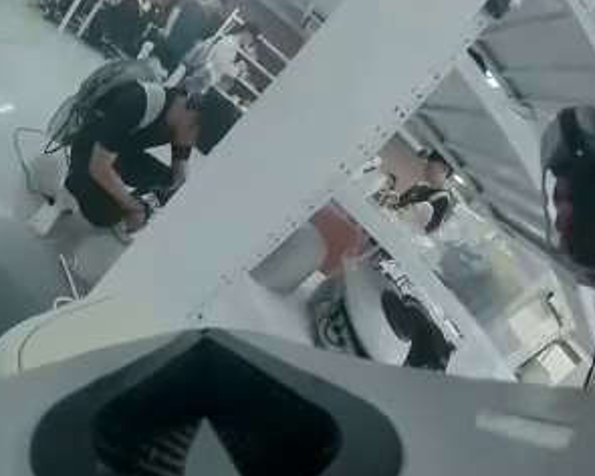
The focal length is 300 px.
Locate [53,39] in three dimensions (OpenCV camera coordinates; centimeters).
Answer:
(-275.1, -235.6, 232.6)

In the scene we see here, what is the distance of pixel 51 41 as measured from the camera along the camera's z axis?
7.376ft

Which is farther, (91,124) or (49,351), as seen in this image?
(91,124)

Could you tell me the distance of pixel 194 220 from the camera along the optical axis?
64.3cm

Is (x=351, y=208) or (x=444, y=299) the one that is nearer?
(x=351, y=208)

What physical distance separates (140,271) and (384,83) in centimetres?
69.2

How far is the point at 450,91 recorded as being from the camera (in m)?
0.87

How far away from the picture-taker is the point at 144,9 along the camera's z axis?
334.2 cm

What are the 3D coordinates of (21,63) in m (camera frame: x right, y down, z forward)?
(-2.241, -1.456, 1.580)

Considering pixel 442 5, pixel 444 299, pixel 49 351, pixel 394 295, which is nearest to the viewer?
pixel 49 351

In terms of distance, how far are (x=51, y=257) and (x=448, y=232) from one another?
5.220ft

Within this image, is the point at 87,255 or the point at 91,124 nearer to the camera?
the point at 91,124

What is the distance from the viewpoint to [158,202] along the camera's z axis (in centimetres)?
129.8

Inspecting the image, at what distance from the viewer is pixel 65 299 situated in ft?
2.26

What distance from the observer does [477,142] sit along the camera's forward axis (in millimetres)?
1068

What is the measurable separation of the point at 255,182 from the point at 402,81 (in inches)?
14.14

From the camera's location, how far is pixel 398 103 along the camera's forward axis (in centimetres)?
59.2

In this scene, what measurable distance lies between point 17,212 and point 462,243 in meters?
1.98

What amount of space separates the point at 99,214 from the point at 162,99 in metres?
0.58

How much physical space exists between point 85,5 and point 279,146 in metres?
4.67

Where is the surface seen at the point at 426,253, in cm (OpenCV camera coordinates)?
(49.1, 6.4, 120.9)

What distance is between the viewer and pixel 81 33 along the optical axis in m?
2.98

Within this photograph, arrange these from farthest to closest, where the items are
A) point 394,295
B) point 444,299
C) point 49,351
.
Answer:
point 394,295 → point 444,299 → point 49,351
